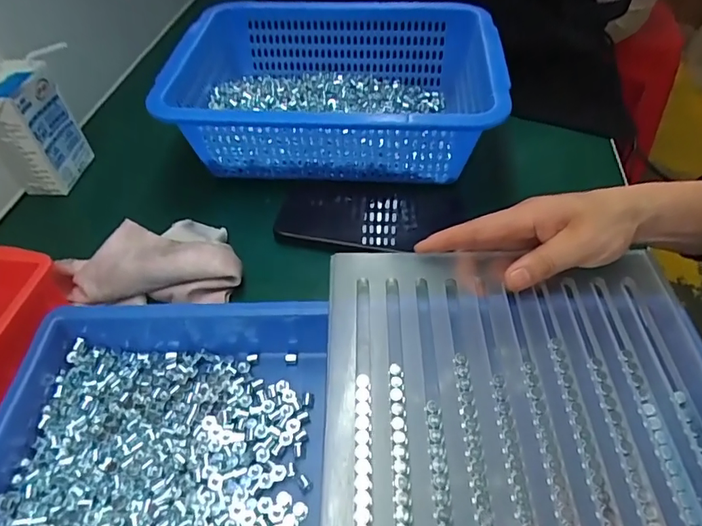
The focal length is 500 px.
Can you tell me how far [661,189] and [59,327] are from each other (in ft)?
1.39

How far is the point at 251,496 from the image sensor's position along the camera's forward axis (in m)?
0.29

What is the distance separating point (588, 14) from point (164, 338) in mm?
606

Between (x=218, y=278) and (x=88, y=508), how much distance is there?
0.569 feet

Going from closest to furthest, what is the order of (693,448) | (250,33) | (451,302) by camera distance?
(693,448) → (451,302) → (250,33)

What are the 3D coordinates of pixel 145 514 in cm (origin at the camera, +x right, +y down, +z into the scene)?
(-11.5, 14.1, 28.2)

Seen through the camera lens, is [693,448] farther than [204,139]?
No

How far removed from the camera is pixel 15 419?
1.019 feet

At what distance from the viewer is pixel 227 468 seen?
0.999ft

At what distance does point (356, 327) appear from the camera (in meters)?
0.33

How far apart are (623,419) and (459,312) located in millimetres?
112

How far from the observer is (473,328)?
0.33m

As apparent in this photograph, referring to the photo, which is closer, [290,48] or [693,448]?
[693,448]

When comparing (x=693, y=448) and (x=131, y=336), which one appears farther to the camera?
(x=131, y=336)

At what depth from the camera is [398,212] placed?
0.50 m

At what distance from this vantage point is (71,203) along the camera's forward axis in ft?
2.02

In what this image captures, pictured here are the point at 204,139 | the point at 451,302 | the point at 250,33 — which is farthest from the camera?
the point at 250,33

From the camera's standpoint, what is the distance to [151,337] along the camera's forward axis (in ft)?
1.20

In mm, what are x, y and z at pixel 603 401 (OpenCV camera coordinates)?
(138, 76, 276)

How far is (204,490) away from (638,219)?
1.072 ft

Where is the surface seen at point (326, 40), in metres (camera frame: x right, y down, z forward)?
(-0.029, -0.257, 0.577)

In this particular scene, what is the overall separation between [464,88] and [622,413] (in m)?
0.36

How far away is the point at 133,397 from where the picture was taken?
1.103 ft
